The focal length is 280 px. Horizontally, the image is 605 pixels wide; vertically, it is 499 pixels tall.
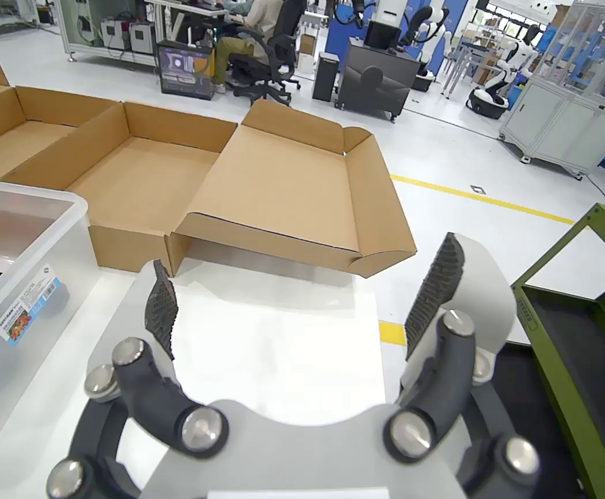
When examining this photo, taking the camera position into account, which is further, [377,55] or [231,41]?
[377,55]

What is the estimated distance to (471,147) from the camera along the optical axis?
10.095 feet

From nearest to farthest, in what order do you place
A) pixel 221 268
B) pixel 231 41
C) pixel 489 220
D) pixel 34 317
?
pixel 34 317, pixel 221 268, pixel 489 220, pixel 231 41

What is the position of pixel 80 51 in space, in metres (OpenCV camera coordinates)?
(-2.364, -2.093, 2.803)

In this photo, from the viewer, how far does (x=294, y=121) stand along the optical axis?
491 mm

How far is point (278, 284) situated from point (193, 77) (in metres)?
2.977

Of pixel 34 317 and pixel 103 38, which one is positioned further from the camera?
pixel 103 38

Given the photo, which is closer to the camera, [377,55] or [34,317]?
[34,317]

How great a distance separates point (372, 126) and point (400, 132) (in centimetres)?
32.0

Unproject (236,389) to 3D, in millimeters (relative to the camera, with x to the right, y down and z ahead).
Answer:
(-62, 127, 257)

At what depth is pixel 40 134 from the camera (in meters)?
0.490

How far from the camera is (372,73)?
288.0 centimetres

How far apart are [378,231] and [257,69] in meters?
2.855

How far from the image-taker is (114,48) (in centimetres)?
280.2

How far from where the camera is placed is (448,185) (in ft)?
7.485

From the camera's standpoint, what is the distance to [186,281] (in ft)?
1.075

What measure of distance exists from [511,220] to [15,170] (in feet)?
8.524

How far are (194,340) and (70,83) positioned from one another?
3371mm

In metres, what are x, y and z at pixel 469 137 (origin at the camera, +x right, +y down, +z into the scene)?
(2.070, -1.398, 3.310)

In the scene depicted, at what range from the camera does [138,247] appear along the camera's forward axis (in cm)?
28.8

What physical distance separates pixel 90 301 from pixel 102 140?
30.6 centimetres

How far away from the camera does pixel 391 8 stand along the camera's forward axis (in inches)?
105.78

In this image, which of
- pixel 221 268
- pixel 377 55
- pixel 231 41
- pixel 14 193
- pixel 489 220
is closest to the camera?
pixel 14 193
